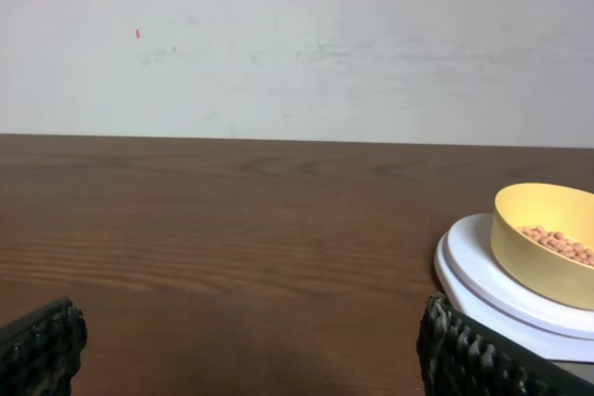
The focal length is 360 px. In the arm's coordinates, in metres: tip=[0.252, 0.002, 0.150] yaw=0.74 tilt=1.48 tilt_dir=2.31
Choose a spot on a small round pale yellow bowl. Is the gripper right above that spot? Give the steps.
Small round pale yellow bowl: pixel (561, 208)
Going straight down, the gripper lands: below the picture
Error right in the picture ≈ 0.273 m
Error up in the picture ≈ 0.203 m
Picture right, in the arm's axes = (cos(yaw), sin(yaw)) = (cos(0.74), sin(0.74)) = (0.738, 0.674)
Picture up, in the arm's axes = (-sin(yaw), cos(yaw)) = (-0.674, 0.738)
Move = error right · picture right + error up · picture up = 0.273 · (0.738, 0.674) + 0.203 · (-0.674, 0.738) = (0.065, 0.334) m
Goal = tip + move = (0.252, 0.002) + (0.065, 0.334) = (0.317, 0.336) m
Distance to move = √(0.065² + 0.334²) = 0.340 m
Lined up (within 0.02 m)? 0.340 ≥ 0.02, so no
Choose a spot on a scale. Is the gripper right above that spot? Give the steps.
Scale: pixel (556, 329)
Going straight down, the gripper lands: below the picture
Error right in the picture ≈ 0.220 m
Error up in the picture ≈ 0.107 m
Picture right, in the arm's axes = (cos(yaw), sin(yaw)) = (cos(0.74), sin(0.74)) = (0.738, 0.674)
Picture up, in the arm's axes = (-sin(yaw), cos(yaw)) = (-0.674, 0.738)
Move = error right · picture right + error up · picture up = 0.220 · (0.738, 0.674) + 0.107 · (-0.674, 0.738) = (0.090, 0.227) m
Goal = tip + move = (0.252, 0.002) + (0.090, 0.227) = (0.342, 0.229) m
Distance to move = √(0.090² + 0.227²) = 0.244 m
Lined up (within 0.02 m)? 0.244 ≥ 0.02, so no
